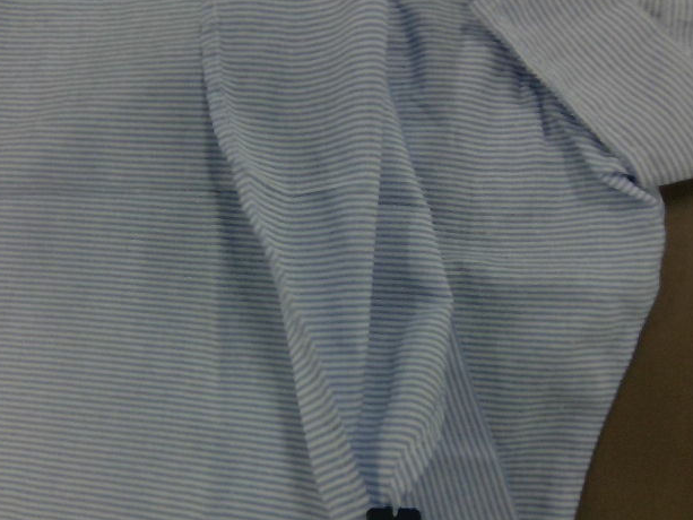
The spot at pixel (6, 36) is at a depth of 22.4 centimeters.
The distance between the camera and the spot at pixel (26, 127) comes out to 21.5 centimeters.
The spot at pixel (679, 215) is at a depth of 19.7 centimeters.
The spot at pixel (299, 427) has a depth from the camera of 18.4 centimeters.
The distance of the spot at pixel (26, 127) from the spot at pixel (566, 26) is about 22.1 centimeters.
